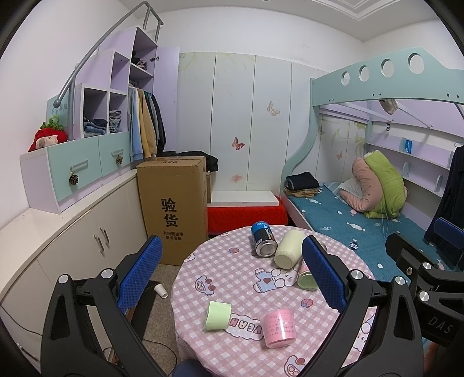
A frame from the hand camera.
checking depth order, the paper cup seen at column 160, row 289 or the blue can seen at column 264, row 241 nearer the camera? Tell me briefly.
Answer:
The blue can is nearer.
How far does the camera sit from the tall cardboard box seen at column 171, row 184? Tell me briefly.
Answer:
1088 millimetres.
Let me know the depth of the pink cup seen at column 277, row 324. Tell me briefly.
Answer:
It's 239 millimetres away.
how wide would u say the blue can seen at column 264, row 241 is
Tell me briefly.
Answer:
My estimate is 57 millimetres.
